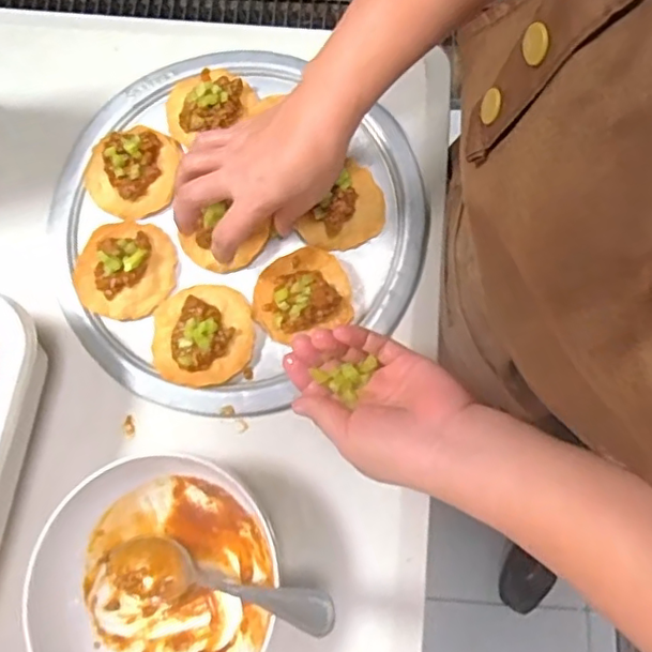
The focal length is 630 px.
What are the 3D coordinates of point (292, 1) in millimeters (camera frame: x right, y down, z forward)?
(-85, -827, 1492)

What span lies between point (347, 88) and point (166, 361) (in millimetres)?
258

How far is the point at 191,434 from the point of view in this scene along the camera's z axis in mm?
525

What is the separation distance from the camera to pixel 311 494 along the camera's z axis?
0.515m

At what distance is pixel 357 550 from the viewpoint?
0.504m

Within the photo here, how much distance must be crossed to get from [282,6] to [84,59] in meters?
1.068

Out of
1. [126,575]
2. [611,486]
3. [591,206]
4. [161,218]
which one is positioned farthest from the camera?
[161,218]

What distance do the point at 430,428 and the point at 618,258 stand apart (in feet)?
0.625

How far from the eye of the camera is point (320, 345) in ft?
1.427

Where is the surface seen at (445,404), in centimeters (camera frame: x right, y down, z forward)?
(7.0, 4.2, 37.6)

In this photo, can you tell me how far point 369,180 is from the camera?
515 millimetres

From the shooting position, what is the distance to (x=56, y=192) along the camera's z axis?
0.563 meters

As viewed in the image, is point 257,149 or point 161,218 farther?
point 161,218

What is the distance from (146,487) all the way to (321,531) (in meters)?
0.134

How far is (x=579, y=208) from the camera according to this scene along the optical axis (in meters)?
0.211

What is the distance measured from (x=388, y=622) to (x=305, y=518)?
0.296 ft

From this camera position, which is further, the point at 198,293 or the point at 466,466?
the point at 198,293

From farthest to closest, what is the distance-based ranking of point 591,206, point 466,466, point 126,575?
1. point 126,575
2. point 466,466
3. point 591,206

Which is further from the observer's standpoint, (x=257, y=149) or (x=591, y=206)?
(x=257, y=149)

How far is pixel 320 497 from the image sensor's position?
0.514 meters

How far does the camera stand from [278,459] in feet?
1.694

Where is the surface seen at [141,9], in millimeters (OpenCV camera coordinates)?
(-476, -820, 1536)

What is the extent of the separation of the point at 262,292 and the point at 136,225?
12.6cm
